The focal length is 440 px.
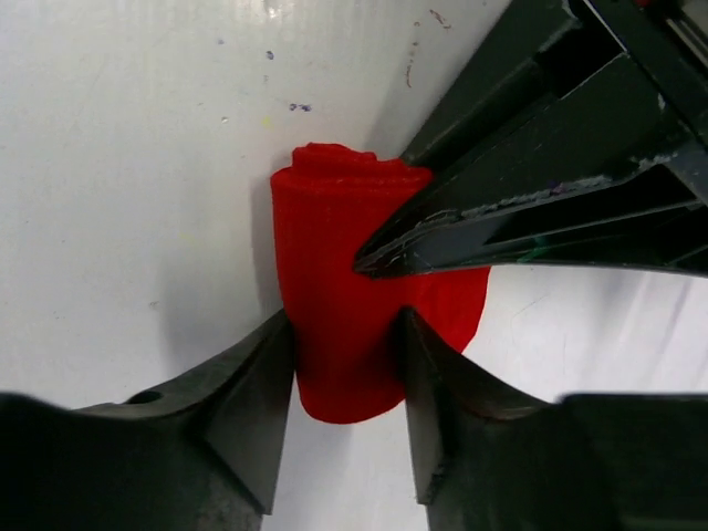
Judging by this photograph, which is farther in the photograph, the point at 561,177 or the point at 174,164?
the point at 174,164

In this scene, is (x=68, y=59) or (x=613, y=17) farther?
(x=68, y=59)

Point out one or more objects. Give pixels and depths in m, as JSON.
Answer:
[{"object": "white table", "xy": [134, 166], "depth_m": 0.118}]

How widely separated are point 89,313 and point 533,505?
13.1cm

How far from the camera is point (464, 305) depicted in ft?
0.545

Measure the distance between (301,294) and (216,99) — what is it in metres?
0.060

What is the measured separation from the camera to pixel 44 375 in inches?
5.08

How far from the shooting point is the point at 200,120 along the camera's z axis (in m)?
0.120

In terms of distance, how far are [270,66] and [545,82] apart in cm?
7.3

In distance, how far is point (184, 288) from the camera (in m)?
0.135

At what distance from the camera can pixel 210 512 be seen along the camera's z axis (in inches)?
2.83

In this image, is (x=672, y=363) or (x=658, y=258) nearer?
(x=658, y=258)

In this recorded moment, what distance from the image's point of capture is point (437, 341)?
0.110 metres

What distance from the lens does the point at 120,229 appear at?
0.401 ft

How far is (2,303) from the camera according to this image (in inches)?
4.65

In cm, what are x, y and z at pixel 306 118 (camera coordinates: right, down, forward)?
(-1.7, -4.3, 13.0)

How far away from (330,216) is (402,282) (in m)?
0.033

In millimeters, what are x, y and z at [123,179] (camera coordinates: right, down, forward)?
(-65, -23, 118)
